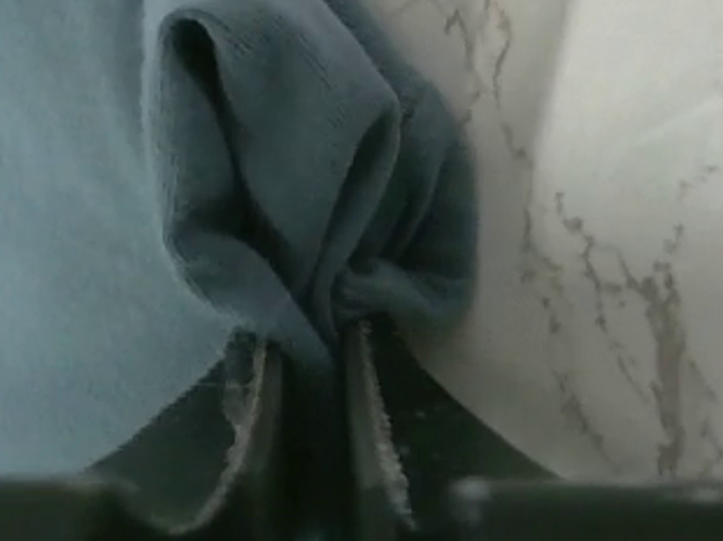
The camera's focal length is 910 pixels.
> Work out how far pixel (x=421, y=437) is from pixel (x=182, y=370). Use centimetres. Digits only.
9.6
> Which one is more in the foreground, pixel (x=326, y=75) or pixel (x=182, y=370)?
pixel (x=326, y=75)
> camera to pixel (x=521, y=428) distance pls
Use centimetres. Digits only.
13.4
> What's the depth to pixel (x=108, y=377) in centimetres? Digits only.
19.3
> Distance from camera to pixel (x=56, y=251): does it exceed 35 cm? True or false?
false
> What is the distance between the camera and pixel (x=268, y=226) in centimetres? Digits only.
13.0
